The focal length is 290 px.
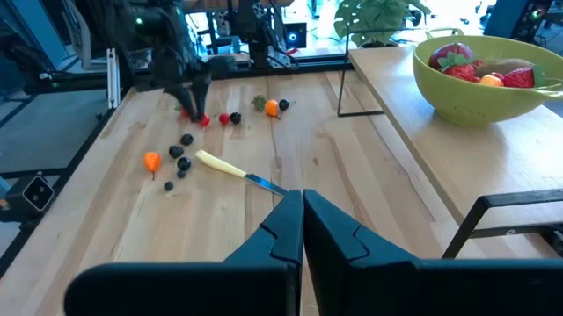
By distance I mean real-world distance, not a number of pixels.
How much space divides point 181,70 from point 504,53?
1.456 ft

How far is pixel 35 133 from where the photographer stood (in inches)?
73.42

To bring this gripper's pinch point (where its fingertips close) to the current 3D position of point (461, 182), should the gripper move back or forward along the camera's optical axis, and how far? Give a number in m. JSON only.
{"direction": "forward", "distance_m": 0.161}

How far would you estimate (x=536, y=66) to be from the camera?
0.867ft

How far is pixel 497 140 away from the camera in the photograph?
1.031 feet

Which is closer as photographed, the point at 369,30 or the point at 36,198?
the point at 36,198

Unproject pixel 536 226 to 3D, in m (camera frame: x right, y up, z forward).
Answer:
(0.207, -0.056, 0.228)

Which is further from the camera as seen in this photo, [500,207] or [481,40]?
[481,40]

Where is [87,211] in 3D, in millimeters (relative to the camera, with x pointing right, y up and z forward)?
(-303, -85, 446)

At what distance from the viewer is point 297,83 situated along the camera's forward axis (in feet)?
2.462

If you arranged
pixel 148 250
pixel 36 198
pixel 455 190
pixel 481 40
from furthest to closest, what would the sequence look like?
pixel 36 198 → pixel 148 250 → pixel 481 40 → pixel 455 190

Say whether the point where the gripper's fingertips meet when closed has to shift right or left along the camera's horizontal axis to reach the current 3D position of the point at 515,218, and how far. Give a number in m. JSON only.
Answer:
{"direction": "right", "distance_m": 0.180}

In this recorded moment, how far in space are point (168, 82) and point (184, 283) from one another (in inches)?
19.78

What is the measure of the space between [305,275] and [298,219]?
30.7 centimetres

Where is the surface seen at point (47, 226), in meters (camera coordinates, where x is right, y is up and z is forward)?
(-0.349, -0.106, 0.425)

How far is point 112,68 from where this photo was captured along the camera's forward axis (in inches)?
27.62

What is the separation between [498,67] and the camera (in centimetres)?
29.8

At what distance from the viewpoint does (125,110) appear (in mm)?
678

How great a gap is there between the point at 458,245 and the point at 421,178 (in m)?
0.243

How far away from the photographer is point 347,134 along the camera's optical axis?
571 millimetres

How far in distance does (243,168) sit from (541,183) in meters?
0.394

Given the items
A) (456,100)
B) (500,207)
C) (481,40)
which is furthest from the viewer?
(481,40)

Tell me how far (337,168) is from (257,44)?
0.430m

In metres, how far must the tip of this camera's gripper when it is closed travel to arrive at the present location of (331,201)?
0.346

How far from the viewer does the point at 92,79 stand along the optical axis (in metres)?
0.767

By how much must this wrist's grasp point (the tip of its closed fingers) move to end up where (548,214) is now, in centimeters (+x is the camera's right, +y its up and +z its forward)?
(20.9, -2.9, 12.2)

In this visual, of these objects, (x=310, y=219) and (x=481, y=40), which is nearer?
(x=310, y=219)
